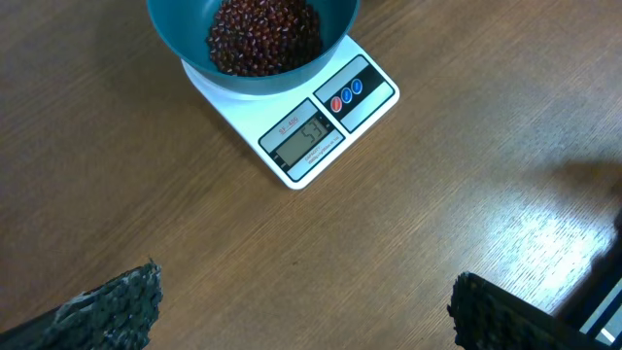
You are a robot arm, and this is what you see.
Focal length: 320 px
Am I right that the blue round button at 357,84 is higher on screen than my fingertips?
yes
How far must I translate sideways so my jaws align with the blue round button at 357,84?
4.7 centimetres right
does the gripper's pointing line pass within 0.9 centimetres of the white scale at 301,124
no
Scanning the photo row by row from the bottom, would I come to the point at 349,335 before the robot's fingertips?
yes
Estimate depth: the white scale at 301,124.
about 31.2 centimetres
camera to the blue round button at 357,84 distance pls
about 32.3 centimetres
